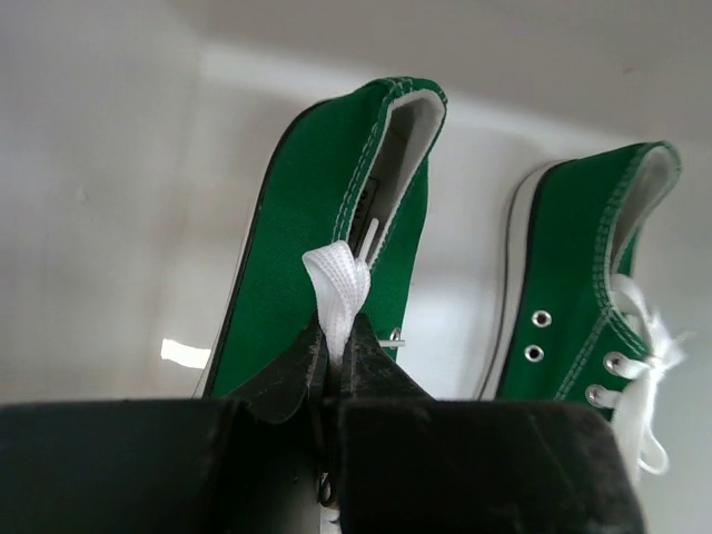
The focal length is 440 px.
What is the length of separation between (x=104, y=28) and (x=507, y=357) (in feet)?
0.827

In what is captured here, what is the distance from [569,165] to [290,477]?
219mm

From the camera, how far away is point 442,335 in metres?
0.243

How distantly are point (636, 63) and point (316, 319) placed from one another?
0.265 metres

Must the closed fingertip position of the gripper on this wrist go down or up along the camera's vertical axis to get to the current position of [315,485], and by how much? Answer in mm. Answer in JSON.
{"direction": "down", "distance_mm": 25}

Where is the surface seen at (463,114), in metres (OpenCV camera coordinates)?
(0.060, -0.091, 0.248)

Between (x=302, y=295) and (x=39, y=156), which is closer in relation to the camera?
(x=302, y=295)

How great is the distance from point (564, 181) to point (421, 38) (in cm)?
11.2

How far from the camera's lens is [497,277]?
0.247 meters

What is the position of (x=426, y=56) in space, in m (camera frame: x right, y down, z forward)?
(0.038, -0.122, 0.243)

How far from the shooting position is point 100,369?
20.6 centimetres

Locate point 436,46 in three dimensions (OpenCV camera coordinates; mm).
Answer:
(44, -128, 243)

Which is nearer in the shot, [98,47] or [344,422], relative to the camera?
[344,422]

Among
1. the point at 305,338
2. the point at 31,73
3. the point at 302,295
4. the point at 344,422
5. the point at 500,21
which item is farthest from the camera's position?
the point at 500,21

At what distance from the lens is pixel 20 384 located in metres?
0.198

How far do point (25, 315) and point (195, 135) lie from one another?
0.116 m

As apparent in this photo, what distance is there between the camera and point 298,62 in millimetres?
230

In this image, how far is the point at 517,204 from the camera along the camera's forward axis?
241 millimetres

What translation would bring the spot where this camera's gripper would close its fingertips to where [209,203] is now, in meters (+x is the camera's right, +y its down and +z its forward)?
(-0.069, -0.051, 0.068)

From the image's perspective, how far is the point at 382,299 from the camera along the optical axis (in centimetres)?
15.4

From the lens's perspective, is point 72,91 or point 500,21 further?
point 500,21

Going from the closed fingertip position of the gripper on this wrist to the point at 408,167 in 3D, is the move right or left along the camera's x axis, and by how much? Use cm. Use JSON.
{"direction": "right", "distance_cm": 2.2}

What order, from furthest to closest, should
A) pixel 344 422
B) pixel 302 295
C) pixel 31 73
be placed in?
1. pixel 31 73
2. pixel 302 295
3. pixel 344 422

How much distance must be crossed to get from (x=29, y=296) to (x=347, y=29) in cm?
20.7

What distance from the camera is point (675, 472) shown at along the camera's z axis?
0.327 m

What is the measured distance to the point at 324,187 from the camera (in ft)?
0.443

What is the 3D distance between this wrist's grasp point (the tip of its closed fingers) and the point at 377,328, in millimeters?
13
